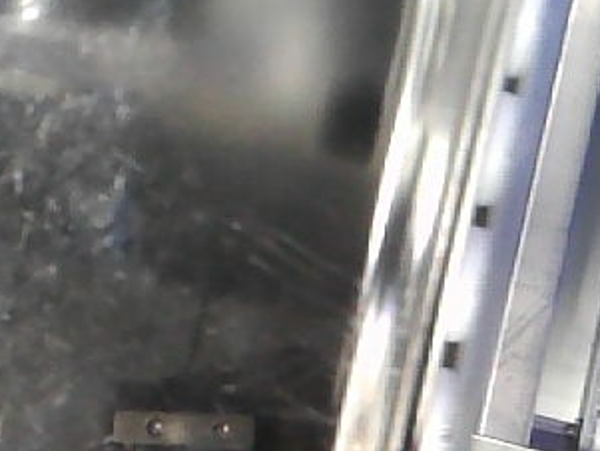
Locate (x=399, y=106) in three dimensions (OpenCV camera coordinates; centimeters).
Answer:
(1.9, -2.2, 18.3)

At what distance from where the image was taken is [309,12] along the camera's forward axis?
0.186 m

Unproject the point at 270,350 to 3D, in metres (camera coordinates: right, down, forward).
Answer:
(-0.006, 0.024, 0.193)

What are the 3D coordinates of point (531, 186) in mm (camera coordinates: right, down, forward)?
(61, -10, 256)

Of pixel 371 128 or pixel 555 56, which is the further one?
pixel 555 56

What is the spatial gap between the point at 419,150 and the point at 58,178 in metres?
0.070

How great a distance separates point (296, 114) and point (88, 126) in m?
0.040

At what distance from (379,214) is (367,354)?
0.027m

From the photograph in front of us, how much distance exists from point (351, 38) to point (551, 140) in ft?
0.299

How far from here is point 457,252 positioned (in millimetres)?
178

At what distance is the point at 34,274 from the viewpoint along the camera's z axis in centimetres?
19.6

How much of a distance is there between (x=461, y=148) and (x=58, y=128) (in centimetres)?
7.7

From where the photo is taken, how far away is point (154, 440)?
0.645 feet

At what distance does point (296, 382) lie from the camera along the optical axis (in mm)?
193

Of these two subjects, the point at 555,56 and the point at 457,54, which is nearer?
the point at 457,54

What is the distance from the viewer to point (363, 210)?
18.5 cm

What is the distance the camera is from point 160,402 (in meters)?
0.196

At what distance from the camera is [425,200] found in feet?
0.596

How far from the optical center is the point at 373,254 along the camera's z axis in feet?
0.608
